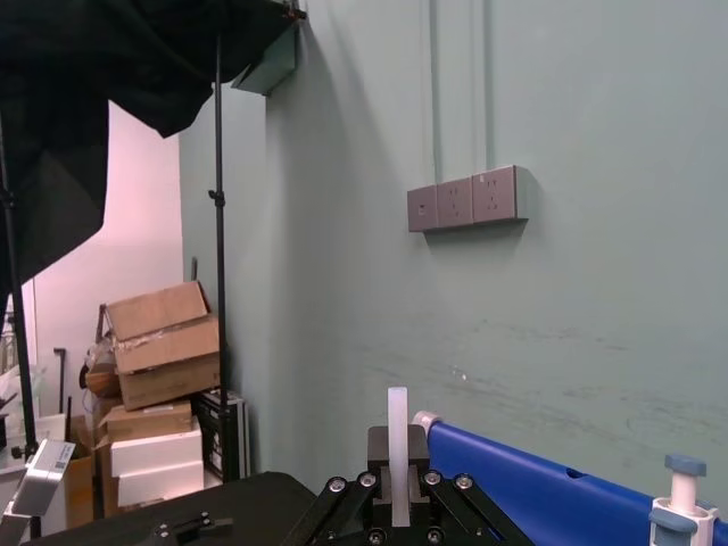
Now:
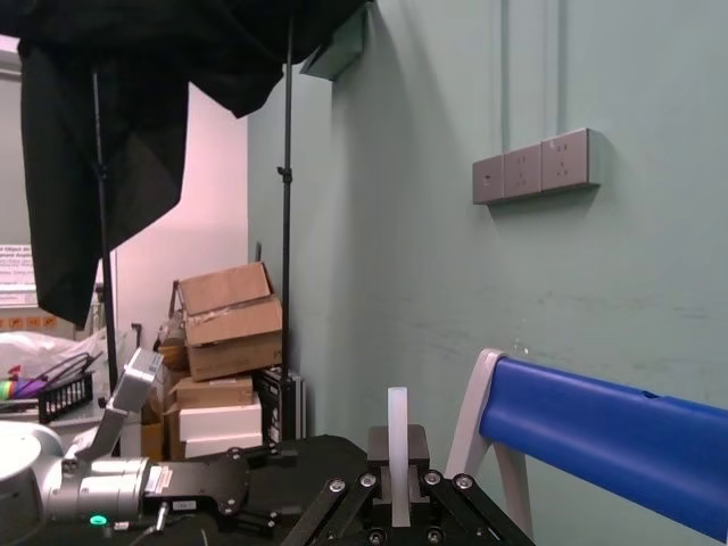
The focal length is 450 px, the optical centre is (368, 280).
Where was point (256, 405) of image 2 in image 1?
[195, 431]
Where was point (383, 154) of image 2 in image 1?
[319, 174]
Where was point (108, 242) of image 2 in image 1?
[19, 274]
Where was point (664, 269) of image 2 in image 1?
[587, 302]
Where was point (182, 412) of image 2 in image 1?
[114, 445]
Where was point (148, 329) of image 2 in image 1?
[74, 353]
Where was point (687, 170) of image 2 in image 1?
[604, 210]
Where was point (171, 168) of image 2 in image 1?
[91, 191]
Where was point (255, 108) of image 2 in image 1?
[183, 127]
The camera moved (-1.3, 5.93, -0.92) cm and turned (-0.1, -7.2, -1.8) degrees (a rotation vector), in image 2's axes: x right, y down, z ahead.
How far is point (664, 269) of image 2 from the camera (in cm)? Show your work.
In image 1: (587, 302)
Lens distortion: small
With the camera's turn undone = (587, 302) rotated by (0.1, 7.2, 1.8) degrees = (661, 311)
Parallax in y = 311 - 269 = 42 px
Pixels from centre = 311 - 280 = 31 px
Depth = (focal length * move down - pixels from centre * move ahead) / parallax = (450 * 5.93 - 31 * (-0.92)) / 42 = (2668.5 - (-28.52)) / 42 = 2697.02 / 42 = 64.2 cm
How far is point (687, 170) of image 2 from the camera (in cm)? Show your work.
In image 1: (604, 210)
Lens distortion: small
With the camera's turn undone = (604, 210) rotated by (0.1, 7.2, 1.8) degrees = (684, 213)
Parallax in y = 213 - 170 = 43 px
Pixels from centre = 213 - 280 = -67 px
Depth = (focal length * move down - pixels from centre * move ahead) / parallax = (450 * 5.93 - (-67) * (-0.92)) / 43 = (2668.5 - 61.64) / 43 = 2606.86 / 43 = 60.6 cm
